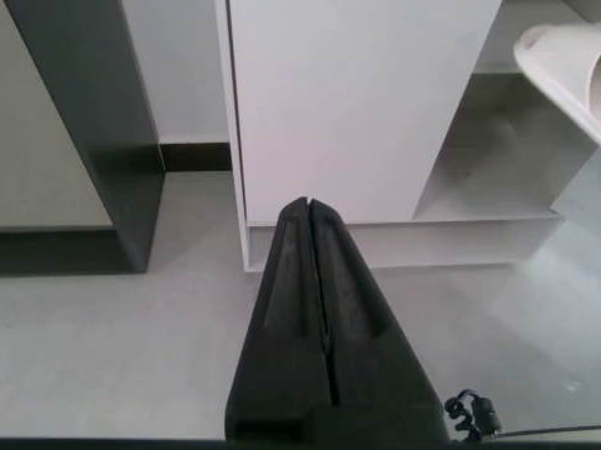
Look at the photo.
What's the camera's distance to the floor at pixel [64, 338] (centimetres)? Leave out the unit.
60.2
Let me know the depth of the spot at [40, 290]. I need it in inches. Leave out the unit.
25.5
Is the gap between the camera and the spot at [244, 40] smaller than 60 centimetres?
Yep.
